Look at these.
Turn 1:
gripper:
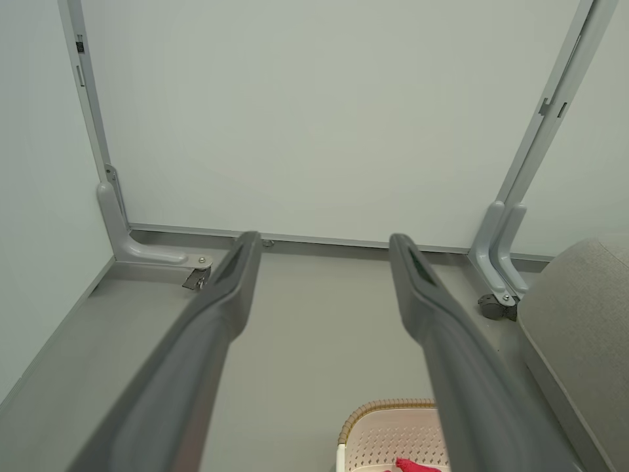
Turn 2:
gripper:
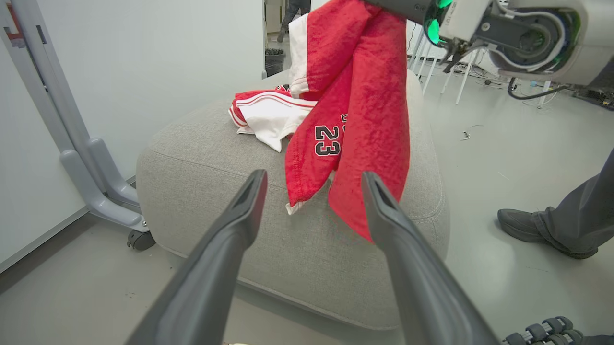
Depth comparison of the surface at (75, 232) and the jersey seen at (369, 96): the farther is the surface at (75, 232).
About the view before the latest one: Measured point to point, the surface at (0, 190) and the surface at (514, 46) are 90.8 centimetres apart.
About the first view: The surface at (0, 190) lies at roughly 39.8 centimetres from the camera.
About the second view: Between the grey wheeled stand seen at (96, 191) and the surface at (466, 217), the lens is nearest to the grey wheeled stand seen at (96, 191).
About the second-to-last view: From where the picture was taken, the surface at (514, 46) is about 62.4 centimetres away.
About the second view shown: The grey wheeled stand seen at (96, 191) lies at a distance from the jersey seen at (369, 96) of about 72.4 centimetres.
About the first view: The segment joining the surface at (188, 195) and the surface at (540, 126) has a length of 85.1 centimetres.
